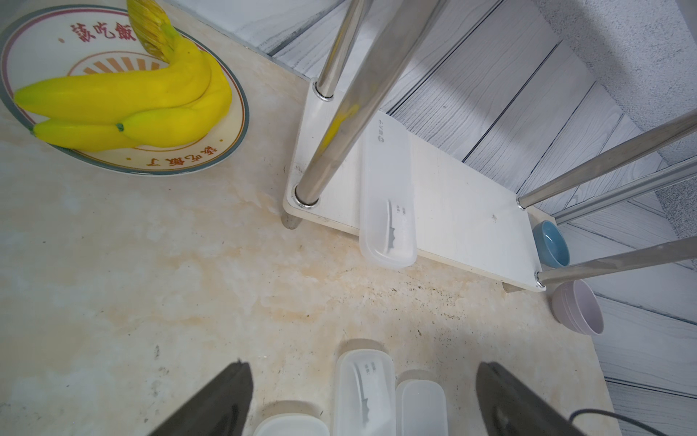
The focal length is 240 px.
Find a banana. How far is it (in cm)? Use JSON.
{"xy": [160, 128], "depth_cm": 22.1}
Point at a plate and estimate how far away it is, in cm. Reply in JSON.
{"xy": [73, 40], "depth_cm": 24.8}
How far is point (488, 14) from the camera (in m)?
0.37
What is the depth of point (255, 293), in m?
0.27
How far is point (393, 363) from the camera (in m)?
0.32
